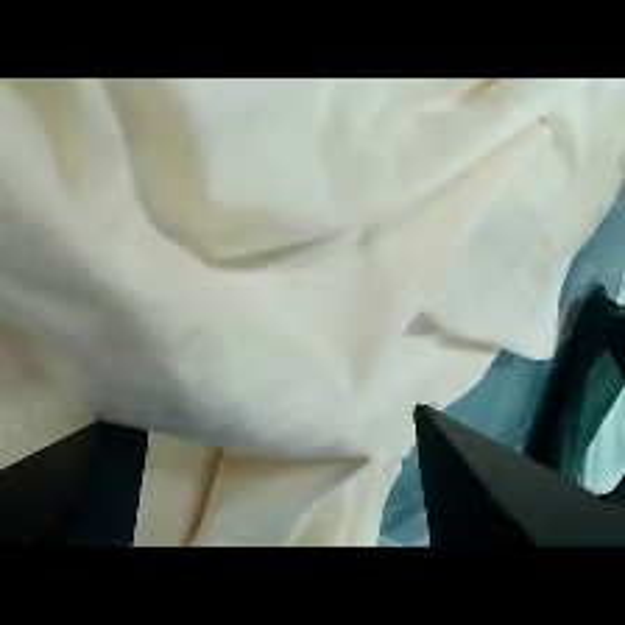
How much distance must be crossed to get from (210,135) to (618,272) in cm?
64.6

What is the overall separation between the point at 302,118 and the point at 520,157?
0.21m

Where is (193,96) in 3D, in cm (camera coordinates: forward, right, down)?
(19.0, -2.7, -6.4)

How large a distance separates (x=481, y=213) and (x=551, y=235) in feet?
0.47

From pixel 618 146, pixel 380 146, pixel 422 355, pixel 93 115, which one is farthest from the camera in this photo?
pixel 618 146

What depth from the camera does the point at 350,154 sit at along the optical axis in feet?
0.85

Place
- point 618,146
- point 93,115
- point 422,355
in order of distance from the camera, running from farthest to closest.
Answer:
point 618,146
point 422,355
point 93,115

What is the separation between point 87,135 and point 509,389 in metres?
0.47

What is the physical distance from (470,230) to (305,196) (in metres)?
0.15

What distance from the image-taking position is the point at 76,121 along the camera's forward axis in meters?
0.17

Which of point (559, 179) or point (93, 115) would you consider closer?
point (93, 115)

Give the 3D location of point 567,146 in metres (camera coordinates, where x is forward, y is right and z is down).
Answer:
(0.452, 0.187, -0.119)

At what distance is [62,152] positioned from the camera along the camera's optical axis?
16.7 cm

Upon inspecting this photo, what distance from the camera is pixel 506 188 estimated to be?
0.39 meters

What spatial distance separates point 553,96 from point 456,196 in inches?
4.43

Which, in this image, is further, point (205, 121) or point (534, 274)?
point (534, 274)

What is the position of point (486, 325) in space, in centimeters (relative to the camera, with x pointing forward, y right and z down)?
(44.6, 13.0, 0.1)

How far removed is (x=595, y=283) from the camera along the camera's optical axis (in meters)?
0.67

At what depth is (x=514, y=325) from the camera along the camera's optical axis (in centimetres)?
49.2

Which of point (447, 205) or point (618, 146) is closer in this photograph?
point (447, 205)

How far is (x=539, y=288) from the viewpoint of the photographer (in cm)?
50.6

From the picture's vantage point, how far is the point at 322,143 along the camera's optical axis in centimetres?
24.3

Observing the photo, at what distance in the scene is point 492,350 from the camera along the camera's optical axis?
47.2 cm
